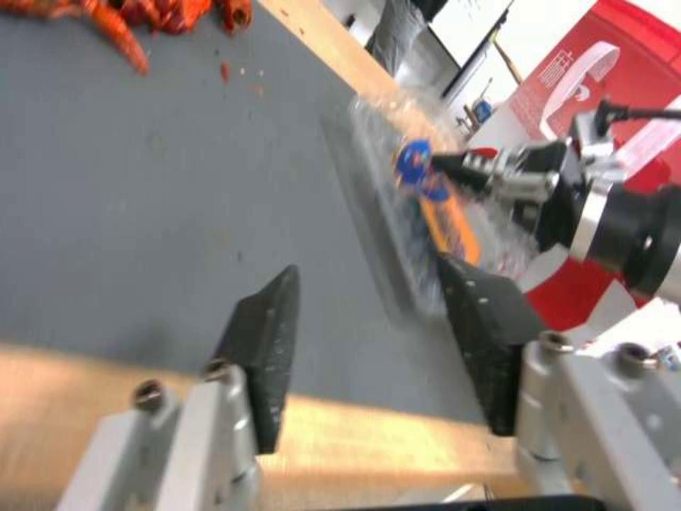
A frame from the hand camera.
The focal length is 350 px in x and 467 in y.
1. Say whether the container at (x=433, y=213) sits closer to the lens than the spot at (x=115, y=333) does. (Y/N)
N
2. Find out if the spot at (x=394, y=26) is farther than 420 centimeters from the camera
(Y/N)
N
